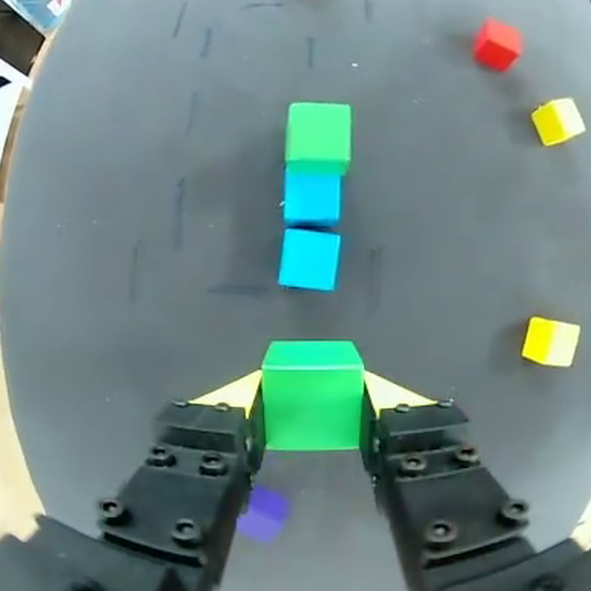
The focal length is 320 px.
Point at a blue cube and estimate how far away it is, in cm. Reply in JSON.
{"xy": [309, 254], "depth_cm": 17.5}
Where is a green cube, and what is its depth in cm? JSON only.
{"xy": [320, 128], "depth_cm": 14.8}
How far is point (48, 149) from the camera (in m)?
0.21
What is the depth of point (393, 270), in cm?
20.4
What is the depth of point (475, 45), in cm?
21.0
